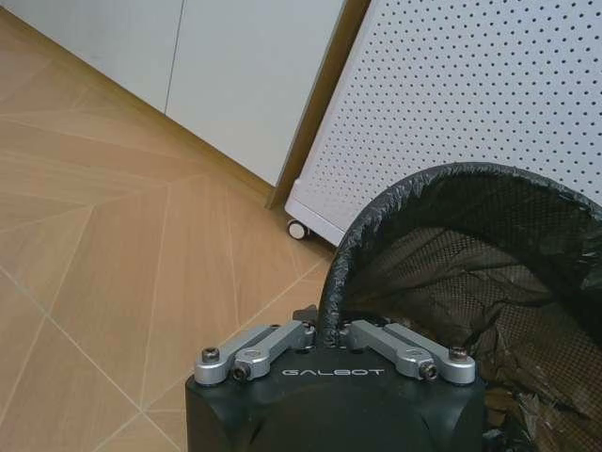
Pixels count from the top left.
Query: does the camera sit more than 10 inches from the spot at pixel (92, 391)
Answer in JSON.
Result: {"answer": true}
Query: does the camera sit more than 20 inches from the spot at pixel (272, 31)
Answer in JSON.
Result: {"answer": true}
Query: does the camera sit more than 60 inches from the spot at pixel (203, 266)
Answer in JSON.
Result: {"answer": false}
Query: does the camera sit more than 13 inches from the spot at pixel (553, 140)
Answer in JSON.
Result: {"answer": true}
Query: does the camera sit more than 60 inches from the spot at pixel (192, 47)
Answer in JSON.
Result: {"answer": false}
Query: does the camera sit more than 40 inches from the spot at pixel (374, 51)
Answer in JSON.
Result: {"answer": false}
